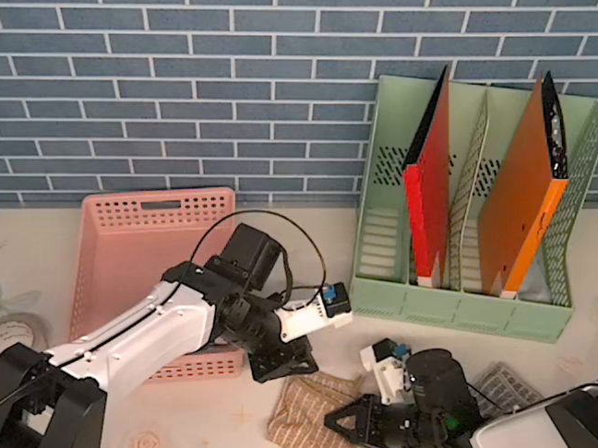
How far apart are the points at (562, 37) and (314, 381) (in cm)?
62.7
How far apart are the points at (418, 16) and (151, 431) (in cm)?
70.6
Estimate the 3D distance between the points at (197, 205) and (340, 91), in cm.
30.4
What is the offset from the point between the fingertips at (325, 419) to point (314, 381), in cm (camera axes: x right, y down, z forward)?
-1.3, -4.9, 3.4
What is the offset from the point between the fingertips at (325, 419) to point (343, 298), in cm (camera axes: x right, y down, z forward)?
0.8, -17.9, -15.7
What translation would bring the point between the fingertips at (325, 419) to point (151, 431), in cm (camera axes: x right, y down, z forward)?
-24.4, 1.7, -0.1
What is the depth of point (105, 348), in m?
0.559
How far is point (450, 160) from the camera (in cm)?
113.3
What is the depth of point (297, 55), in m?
1.029
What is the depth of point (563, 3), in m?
0.969
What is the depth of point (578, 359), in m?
1.040
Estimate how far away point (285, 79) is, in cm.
106.1
